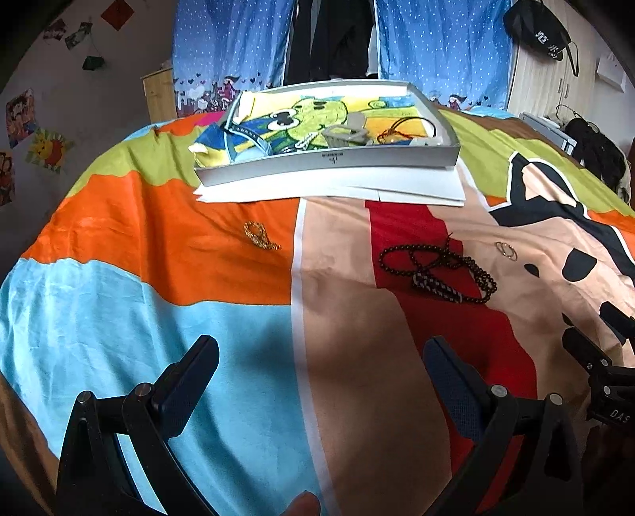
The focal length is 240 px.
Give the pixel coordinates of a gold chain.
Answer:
[260, 236]

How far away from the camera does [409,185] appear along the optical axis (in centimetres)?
27.5

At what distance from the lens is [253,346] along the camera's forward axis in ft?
0.503

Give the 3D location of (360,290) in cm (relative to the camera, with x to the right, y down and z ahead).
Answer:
(3.4, 1.9, 19.7)

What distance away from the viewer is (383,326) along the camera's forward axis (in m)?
0.162

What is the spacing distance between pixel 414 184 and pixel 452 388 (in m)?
0.259

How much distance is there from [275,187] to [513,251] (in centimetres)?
30.7

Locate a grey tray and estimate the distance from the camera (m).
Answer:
(330, 161), 0.267 m

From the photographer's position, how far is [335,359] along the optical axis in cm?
15.0

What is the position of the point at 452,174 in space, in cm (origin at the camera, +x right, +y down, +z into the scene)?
(18.0, -12.7, 27.7)

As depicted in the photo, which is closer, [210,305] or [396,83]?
[210,305]

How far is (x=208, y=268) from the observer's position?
0.194 meters

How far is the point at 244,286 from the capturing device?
0.594ft

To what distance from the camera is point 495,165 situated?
0.295 meters

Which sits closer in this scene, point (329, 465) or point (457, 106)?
point (329, 465)

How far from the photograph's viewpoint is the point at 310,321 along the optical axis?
166mm

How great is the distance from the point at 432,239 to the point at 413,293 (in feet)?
0.241

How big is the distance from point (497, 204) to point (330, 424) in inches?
14.30

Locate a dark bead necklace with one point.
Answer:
(437, 274)

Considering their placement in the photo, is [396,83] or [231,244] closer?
[231,244]
